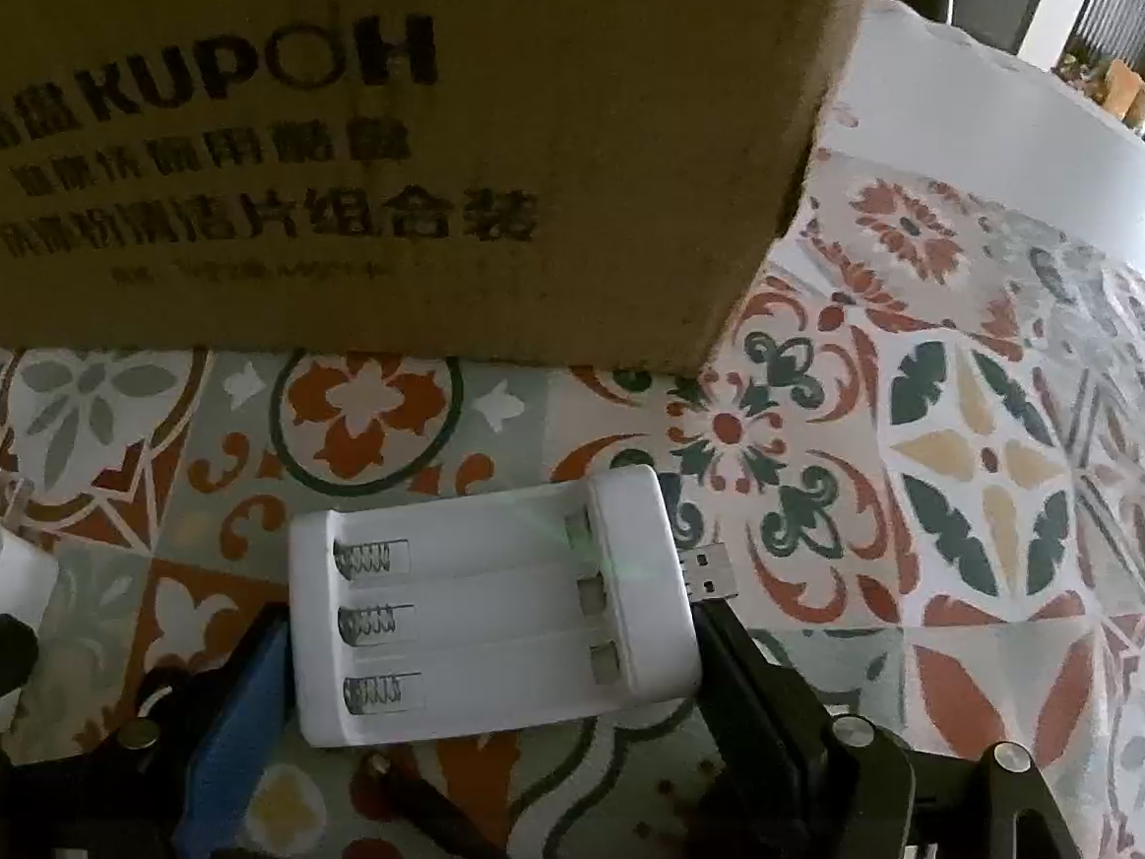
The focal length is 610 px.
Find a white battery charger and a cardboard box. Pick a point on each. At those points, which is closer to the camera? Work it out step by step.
White battery charger: pixel (540, 604), depth ~ 10.7 cm
Cardboard box: pixel (398, 61), depth ~ 7.3 cm
Comparison: 7.3 < 10.7
Answer: cardboard box
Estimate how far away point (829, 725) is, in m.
0.070
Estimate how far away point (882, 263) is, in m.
0.170
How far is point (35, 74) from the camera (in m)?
0.068
